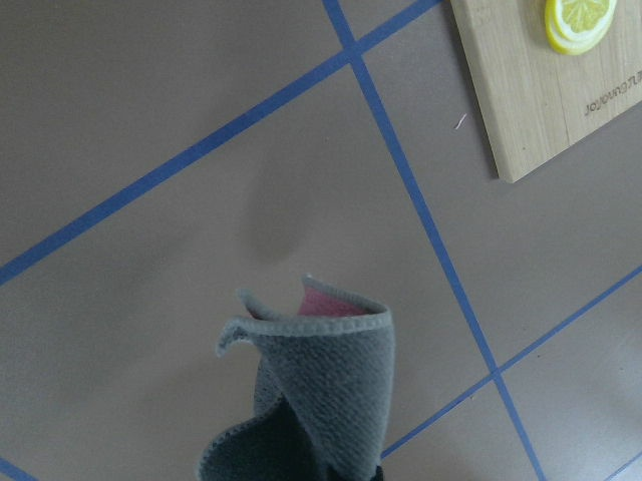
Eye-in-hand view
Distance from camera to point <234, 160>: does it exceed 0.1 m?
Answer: yep
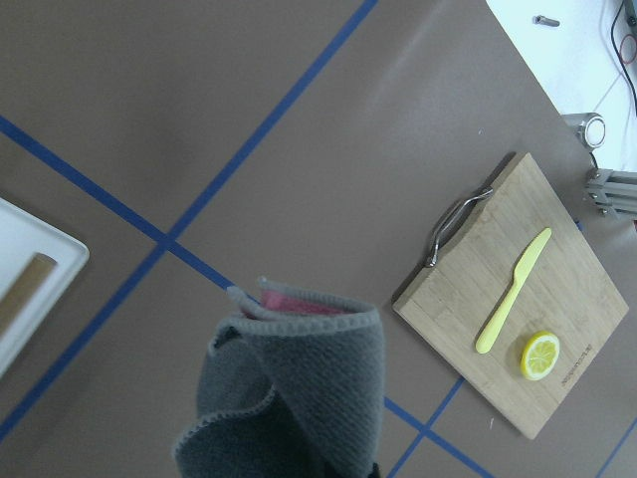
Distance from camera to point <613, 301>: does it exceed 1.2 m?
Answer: nope
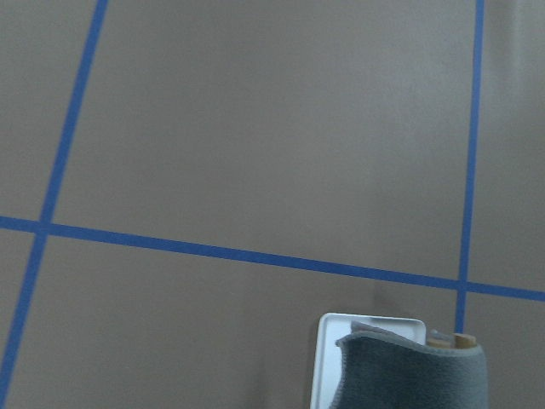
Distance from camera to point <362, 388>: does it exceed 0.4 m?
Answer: nope
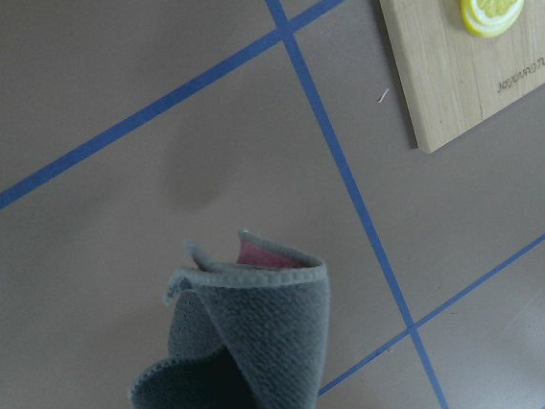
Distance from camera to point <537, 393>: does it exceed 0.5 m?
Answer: yep
